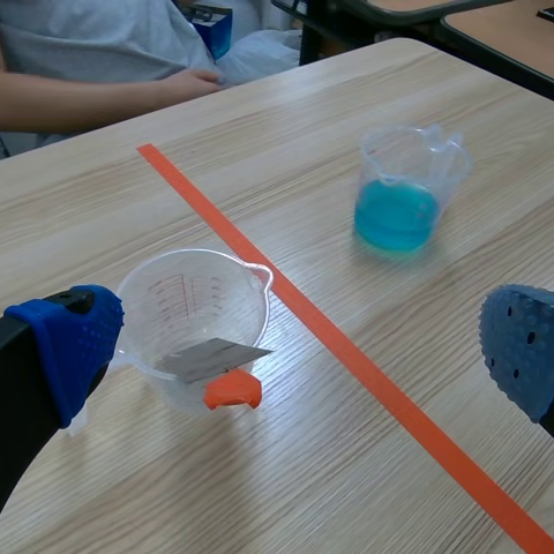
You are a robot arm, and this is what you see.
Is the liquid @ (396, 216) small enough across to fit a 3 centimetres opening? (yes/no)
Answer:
No.
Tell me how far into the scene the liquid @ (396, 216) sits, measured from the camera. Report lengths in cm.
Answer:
39.6 centimetres.
